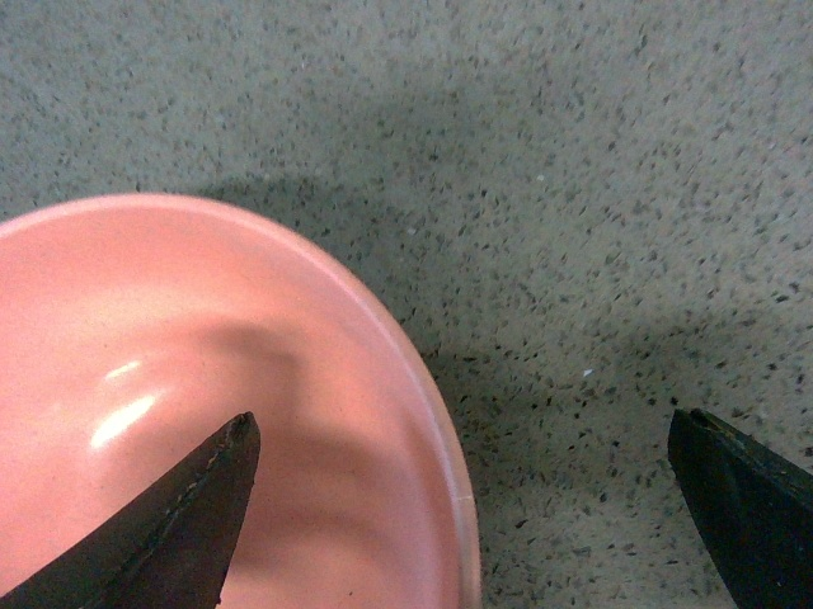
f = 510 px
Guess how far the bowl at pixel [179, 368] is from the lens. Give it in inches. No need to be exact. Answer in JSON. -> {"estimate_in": 6}
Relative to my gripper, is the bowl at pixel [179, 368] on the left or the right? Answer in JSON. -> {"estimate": "left"}
